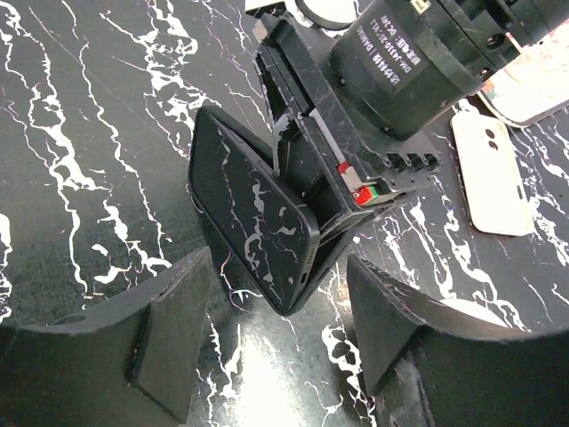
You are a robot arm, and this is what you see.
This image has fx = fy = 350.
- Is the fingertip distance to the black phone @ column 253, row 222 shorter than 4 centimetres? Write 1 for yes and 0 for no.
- 0
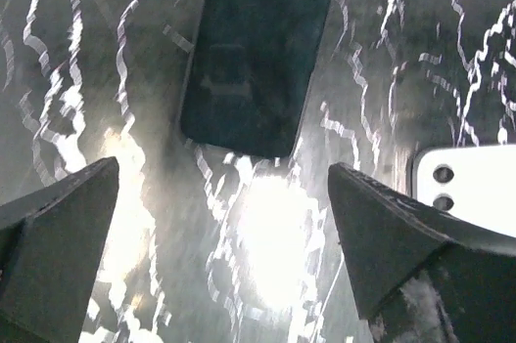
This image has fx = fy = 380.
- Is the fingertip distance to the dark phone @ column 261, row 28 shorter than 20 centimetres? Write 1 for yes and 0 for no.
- 1
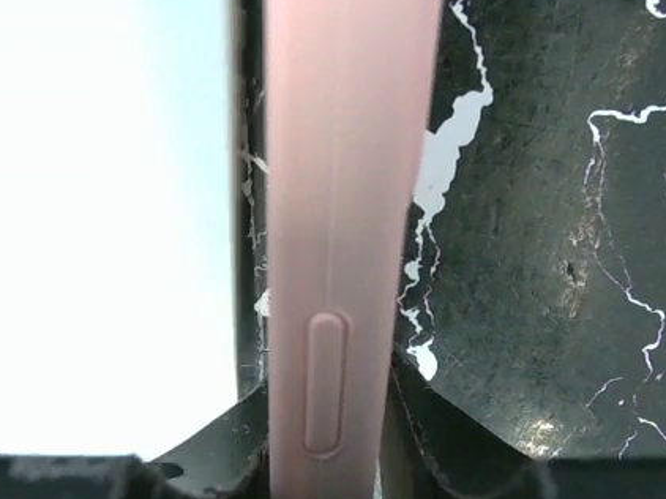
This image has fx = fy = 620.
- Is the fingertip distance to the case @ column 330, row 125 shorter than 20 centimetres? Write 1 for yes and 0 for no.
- 1
